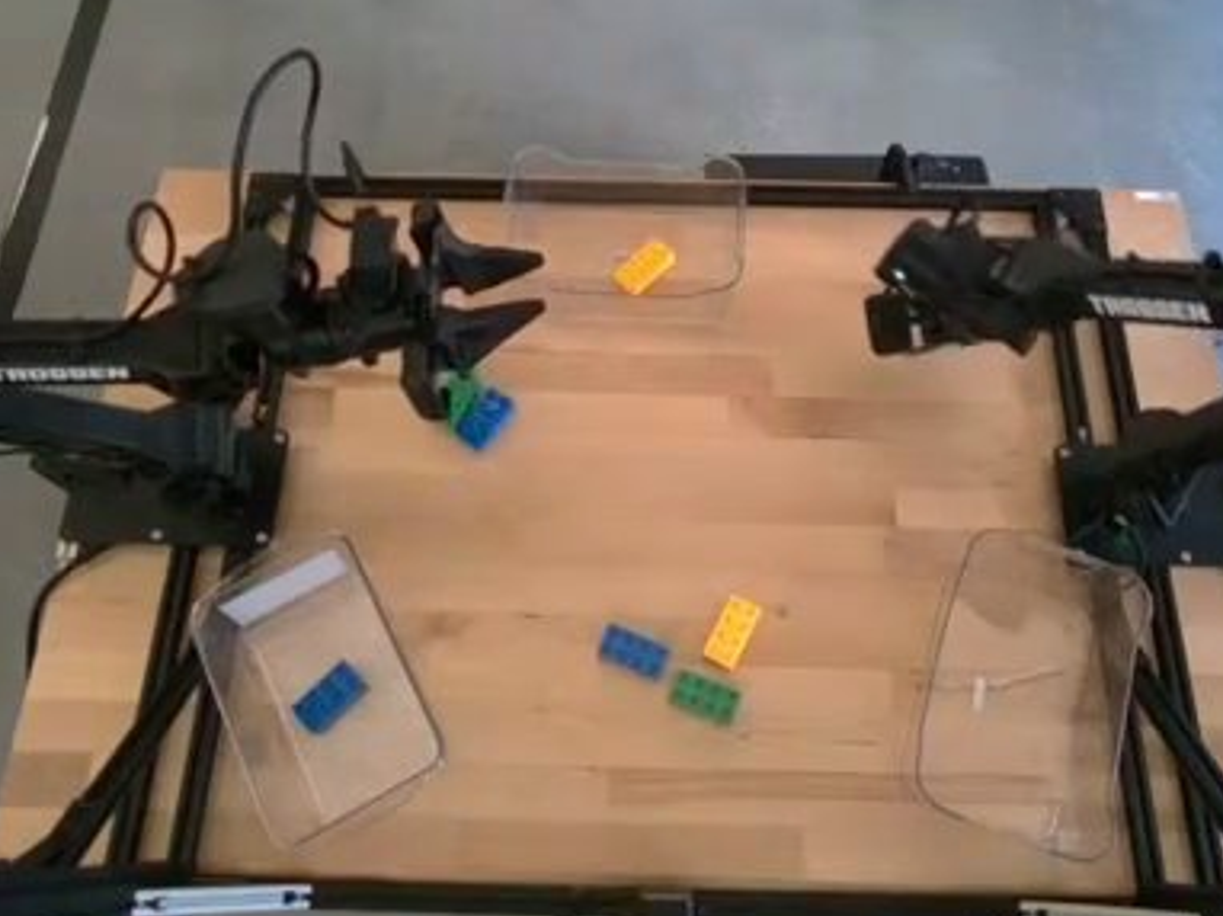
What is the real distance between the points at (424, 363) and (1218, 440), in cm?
63.7
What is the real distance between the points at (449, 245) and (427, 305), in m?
0.048
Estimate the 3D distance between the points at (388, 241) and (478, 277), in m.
0.098
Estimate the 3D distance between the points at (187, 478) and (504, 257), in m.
0.385
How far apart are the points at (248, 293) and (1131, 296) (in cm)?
63.3
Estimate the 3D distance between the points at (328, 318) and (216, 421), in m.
0.263
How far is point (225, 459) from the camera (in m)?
0.928
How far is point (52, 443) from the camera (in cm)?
83.3
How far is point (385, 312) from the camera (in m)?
0.720
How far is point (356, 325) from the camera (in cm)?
73.7
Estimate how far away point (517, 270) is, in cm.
77.3
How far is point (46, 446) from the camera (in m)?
0.837
